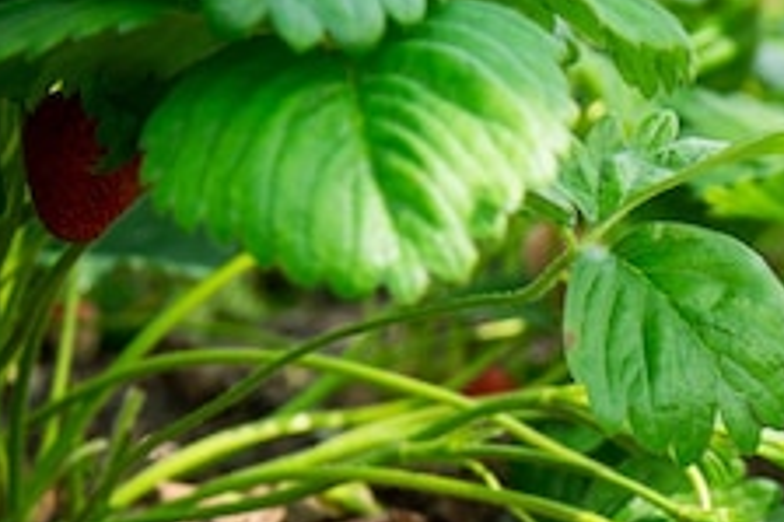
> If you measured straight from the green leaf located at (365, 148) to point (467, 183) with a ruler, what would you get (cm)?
2.0
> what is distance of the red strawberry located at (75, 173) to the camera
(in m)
0.718
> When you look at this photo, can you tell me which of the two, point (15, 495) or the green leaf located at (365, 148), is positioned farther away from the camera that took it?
point (15, 495)
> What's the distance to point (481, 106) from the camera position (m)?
0.637
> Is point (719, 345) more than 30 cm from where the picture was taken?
yes
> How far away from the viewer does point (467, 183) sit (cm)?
63.3
